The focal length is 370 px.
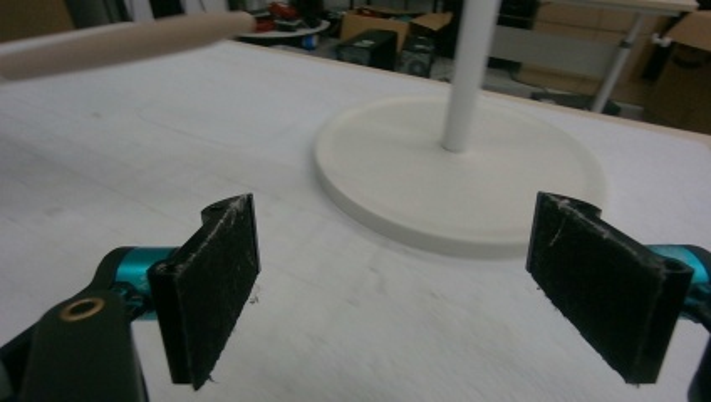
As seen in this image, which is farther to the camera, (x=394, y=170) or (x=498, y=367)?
(x=394, y=170)

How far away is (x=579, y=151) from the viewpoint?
27.5 cm

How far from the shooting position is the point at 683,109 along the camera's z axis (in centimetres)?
178.4

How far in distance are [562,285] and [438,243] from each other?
112mm

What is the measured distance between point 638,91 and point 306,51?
2175 millimetres

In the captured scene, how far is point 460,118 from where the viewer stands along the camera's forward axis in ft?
0.834

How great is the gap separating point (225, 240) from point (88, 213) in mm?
191

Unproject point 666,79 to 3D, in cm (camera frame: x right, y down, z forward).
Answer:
(158.7, -61.7, 184.5)

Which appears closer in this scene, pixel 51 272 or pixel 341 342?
pixel 341 342

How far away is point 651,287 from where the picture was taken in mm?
63

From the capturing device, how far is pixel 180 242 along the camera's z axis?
0.659 feet

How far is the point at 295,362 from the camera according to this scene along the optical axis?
148 mm

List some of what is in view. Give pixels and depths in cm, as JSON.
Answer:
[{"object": "spatula handle", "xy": [126, 42], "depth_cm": 17.4}]

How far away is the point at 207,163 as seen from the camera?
0.267 m

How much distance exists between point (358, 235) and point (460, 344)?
81mm

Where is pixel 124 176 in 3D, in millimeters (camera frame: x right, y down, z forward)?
(-158, -16, 249)

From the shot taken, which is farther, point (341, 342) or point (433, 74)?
point (433, 74)

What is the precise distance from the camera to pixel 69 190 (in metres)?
0.235
